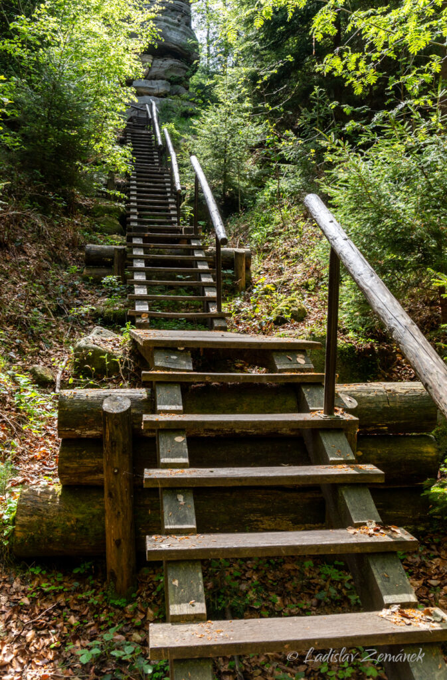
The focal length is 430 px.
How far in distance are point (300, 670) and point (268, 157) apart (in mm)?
10832

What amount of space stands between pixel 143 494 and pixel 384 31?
6.07 metres

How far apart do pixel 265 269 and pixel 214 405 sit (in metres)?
4.56

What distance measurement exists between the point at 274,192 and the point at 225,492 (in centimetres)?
795

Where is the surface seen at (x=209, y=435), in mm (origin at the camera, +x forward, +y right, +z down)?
(2859, -92, 633)

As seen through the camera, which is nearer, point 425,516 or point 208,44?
point 425,516

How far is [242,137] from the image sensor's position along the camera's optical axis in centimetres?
938

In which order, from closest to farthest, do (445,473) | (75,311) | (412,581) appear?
(412,581), (445,473), (75,311)

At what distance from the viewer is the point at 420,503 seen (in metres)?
3.12

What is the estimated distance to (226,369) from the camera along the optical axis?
3672mm

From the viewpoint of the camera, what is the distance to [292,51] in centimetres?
954

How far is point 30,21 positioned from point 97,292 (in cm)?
632

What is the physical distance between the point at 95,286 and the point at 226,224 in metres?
4.50

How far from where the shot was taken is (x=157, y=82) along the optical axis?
2266 centimetres

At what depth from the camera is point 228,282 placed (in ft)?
21.6

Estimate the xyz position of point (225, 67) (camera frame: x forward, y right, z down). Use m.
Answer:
(10.62, 0.05, -6.69)

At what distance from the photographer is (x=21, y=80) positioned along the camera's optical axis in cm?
754

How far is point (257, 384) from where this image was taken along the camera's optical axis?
3.11 meters

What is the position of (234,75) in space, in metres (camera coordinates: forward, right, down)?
(10.41, 0.27, -6.36)

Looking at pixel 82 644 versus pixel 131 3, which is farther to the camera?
pixel 131 3

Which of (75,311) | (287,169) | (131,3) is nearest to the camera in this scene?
(75,311)

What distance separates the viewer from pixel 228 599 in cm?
263

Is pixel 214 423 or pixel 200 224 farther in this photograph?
pixel 200 224
